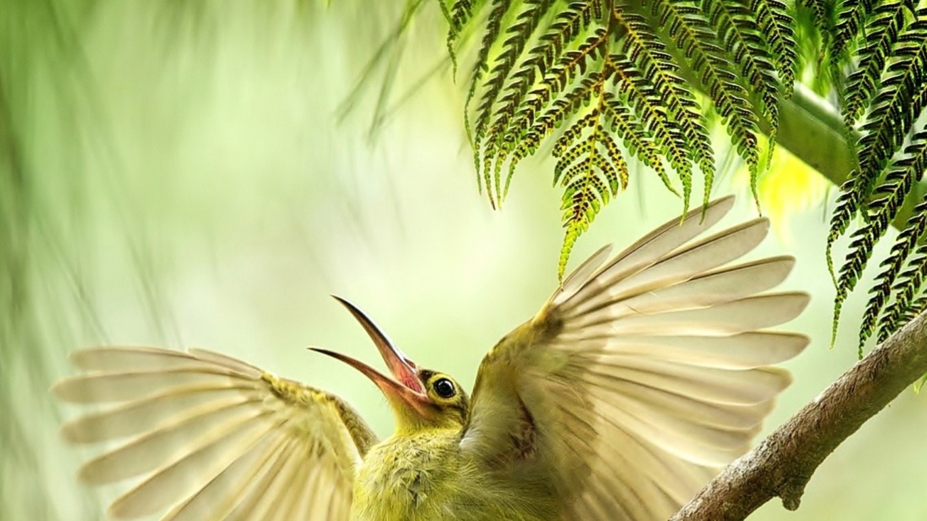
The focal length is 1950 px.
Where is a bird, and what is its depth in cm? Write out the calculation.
Pixel: (457, 457)
Opposite edges: (114, 519), (805, 342)
Size in the image = sqrt((805 - 114)^2 + (519 - 342)^2) = 713 px
Physical size: about 11.5 cm
Distance = focal length * physical size / size in the image = 1950 * 11.5 / 713 = 31.5 cm
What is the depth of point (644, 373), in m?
0.307
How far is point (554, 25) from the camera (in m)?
0.220
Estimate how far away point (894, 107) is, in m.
0.207
